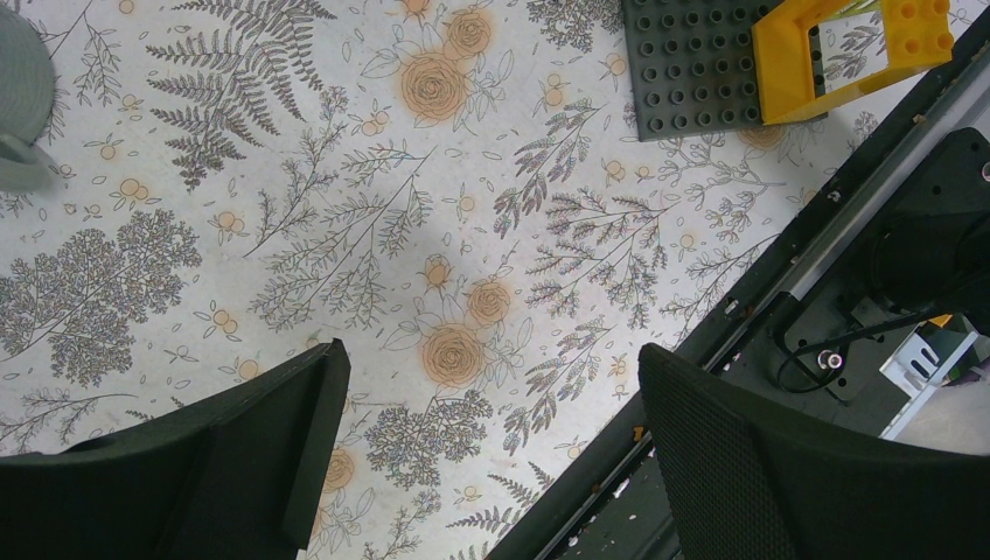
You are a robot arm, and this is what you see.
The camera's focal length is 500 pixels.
Question: How far off is the ribbed grey mug at (26, 64) from the hand's fingertips?
a: 56 cm
b: 35 cm
Answer: b

